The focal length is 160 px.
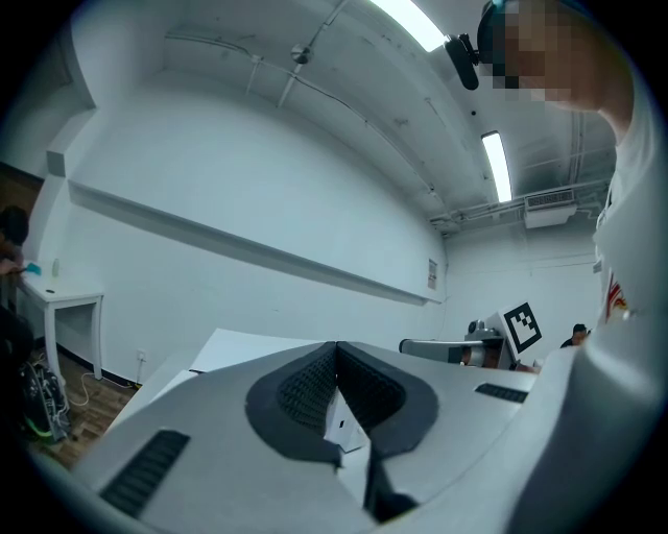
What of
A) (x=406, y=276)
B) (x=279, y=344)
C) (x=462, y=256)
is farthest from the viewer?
(x=462, y=256)

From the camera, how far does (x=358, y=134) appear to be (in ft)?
5.043

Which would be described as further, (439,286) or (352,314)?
(439,286)

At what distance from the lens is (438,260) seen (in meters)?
2.807

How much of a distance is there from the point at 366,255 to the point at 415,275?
3.599 ft

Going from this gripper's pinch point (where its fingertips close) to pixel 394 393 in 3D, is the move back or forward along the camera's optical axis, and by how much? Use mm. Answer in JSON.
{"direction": "back", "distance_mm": 50}

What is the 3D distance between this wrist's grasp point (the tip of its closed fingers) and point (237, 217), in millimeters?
1251

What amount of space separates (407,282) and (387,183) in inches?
58.19

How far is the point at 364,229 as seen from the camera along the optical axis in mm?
1728

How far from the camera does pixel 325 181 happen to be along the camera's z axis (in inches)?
58.63

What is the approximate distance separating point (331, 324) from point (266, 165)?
1629mm

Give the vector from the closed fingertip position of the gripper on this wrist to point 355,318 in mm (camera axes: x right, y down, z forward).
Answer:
(234, 544, 1618)

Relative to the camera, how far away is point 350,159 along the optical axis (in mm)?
1720

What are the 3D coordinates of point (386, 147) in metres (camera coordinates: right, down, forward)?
(0.657, -1.486, 1.642)

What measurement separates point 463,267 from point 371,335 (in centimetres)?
246.7

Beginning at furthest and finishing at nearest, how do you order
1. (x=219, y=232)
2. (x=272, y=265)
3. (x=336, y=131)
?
(x=336, y=131) → (x=272, y=265) → (x=219, y=232)

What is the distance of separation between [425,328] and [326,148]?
10.721 ft

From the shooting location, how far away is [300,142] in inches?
53.57

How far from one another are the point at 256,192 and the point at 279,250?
515 millimetres

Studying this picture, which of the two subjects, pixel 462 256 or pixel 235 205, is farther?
pixel 462 256

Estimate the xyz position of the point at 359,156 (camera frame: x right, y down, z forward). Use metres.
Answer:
(0.335, -1.442, 1.817)

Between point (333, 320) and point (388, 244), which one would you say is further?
point (388, 244)

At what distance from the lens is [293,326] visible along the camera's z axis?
134.5 cm

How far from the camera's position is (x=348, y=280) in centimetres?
172.3

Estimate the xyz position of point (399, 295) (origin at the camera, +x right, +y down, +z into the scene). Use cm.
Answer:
(96.3, 43.8, 221.0)

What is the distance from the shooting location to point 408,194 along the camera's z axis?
232.1cm

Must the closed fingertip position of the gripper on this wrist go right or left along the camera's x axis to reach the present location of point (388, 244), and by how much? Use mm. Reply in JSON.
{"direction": "right", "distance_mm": 694}
